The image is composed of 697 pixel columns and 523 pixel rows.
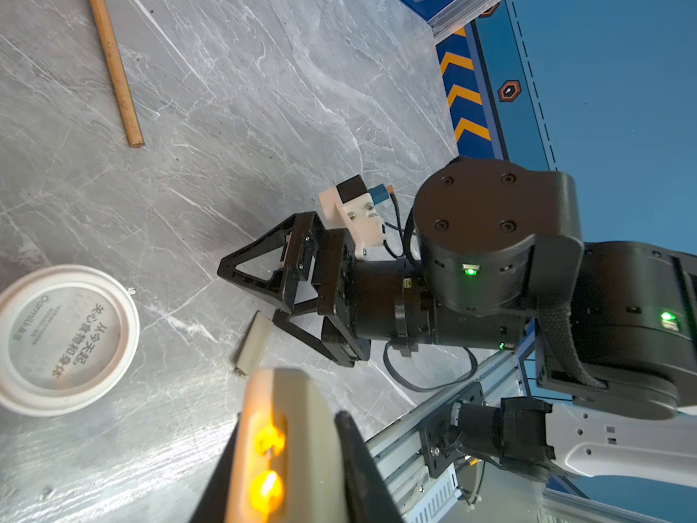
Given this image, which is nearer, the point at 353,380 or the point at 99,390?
the point at 99,390

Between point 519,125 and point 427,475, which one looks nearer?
point 427,475

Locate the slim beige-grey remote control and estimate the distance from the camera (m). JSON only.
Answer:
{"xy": [295, 402], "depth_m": 0.069}

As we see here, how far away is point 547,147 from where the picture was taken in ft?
2.473

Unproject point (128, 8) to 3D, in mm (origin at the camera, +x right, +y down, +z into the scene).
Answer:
(-202, -218, 265)

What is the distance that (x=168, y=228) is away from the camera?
0.269 m

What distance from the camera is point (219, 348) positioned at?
292mm

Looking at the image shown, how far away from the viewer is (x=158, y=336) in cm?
25.3

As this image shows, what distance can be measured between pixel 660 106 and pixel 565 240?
2.303ft

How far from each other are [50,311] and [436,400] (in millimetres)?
516

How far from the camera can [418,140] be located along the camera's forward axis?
2.142 feet

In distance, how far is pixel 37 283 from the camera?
141mm

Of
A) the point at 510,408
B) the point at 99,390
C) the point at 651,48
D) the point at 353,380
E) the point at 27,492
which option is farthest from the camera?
the point at 651,48

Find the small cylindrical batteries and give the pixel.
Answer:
(266, 490)

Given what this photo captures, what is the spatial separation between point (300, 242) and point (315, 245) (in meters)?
0.016

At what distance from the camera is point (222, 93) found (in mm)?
332

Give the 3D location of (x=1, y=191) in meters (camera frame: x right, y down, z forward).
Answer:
(-0.233, -0.044, 0.186)

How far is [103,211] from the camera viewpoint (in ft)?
0.762

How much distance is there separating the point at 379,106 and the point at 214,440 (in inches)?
20.23
